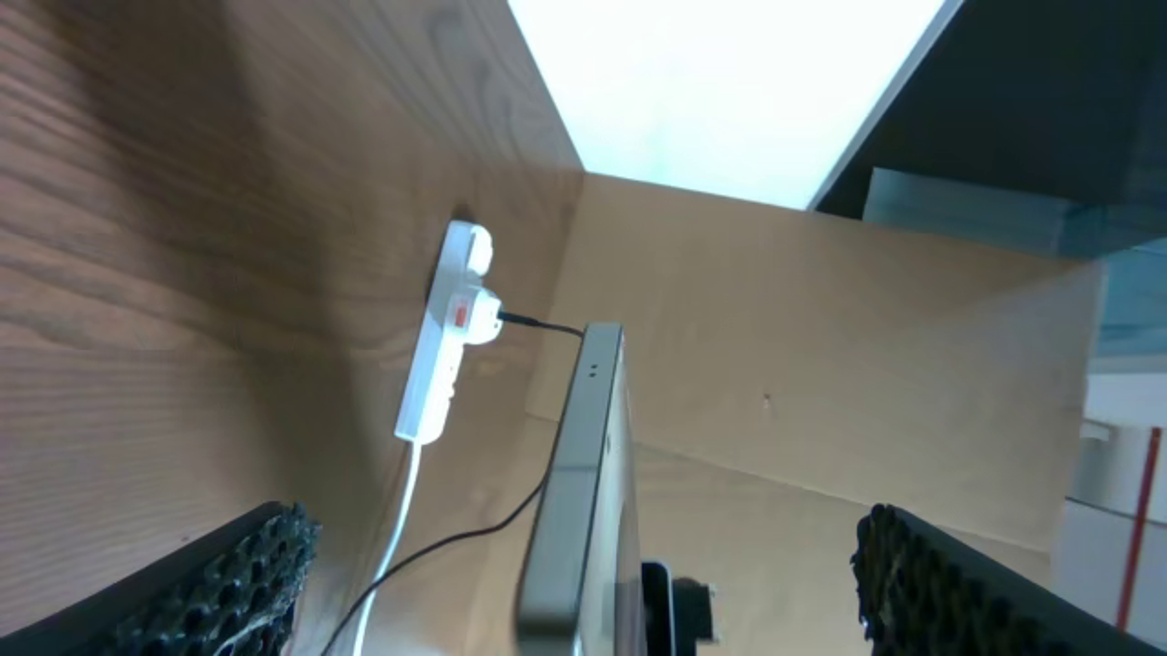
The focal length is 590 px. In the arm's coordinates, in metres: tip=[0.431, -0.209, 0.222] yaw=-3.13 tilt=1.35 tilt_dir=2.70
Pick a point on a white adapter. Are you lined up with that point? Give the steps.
White adapter: pixel (464, 307)
Going straight down, the gripper lands: left of the image
Offset right in the image ~ 0.265 m
Offset up in the image ~ -0.297 m
Image right, in the arm's axes = (cos(yaw), sin(yaw)) = (cos(-3.13), sin(-3.13)) = (-1.000, -0.012)
Image up, in the arm's axes = (-sin(yaw), cos(yaw)) = (0.012, -1.000)
Move = offset right * image right + offset up * image up = 0.265 * (-1.000, -0.012) + (-0.297) * (0.012, -1.000) = (-0.269, 0.294) m
Goal = tip + move = (0.431, -0.209) + (-0.269, 0.294) = (0.162, 0.085) m
Distance to move = sqrt((-0.269)**2 + 0.294**2) = 0.398 m
Lined up (within 0.02 m)? 0.398 >= 0.02, so no
